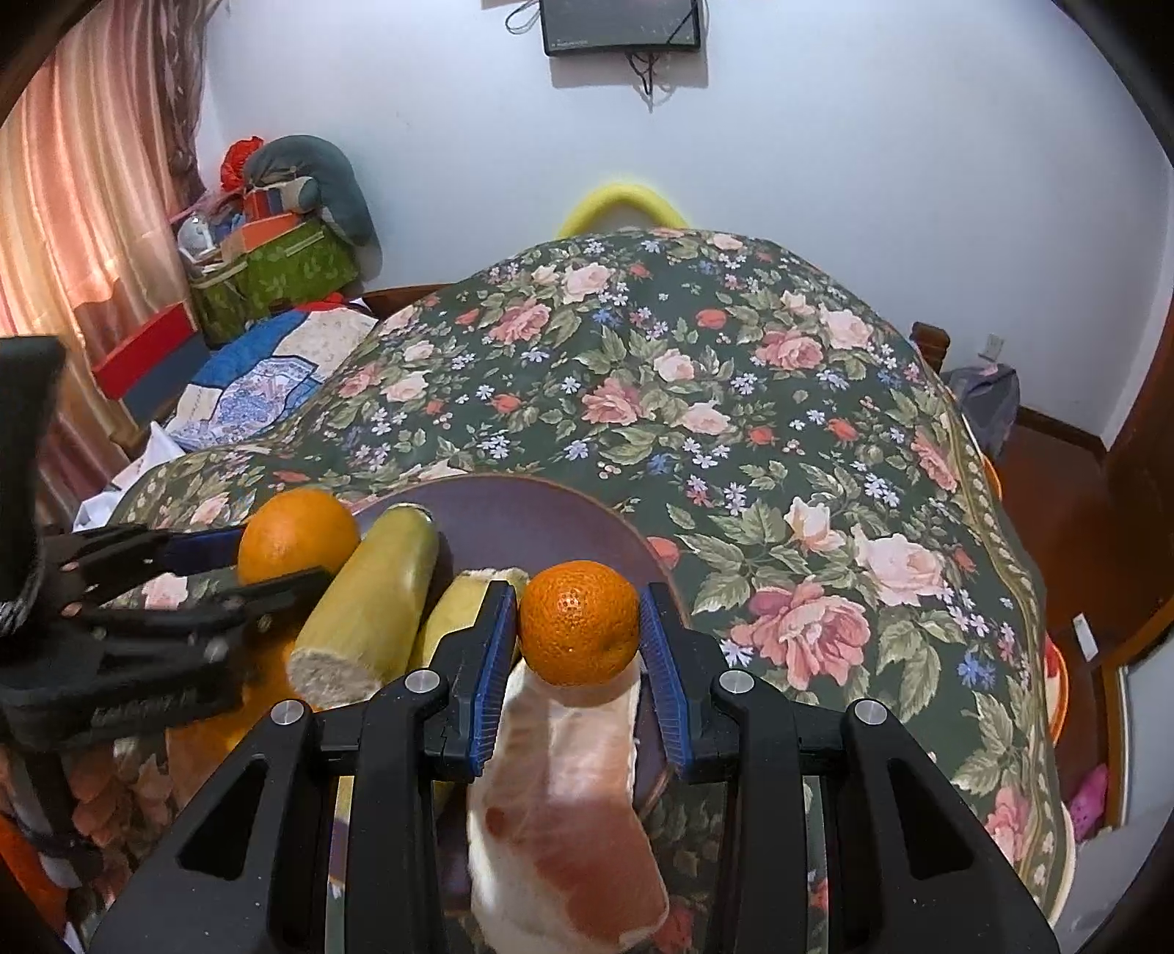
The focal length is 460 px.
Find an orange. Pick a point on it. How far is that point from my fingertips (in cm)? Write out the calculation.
Where the fingertips would meet: pixel (577, 612), depth ≈ 12.9 cm
Orange: pixel (580, 610), depth ≈ 11.0 cm
Forward = object depth - fingertip depth = 11.0 - 12.9 = -1.9 cm
Right of the fingertips ≈ 0.1 cm
Down from the fingertips ≈ -0.6 cm
Distance = sqrt(forward^2 + right^2 + down^2) = sqrt((-1.9)^2 + 0.1^2 + (-0.6)^2) = 2.0 cm
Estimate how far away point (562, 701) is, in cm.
13.3
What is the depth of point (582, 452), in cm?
29.2
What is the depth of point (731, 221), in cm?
104.6
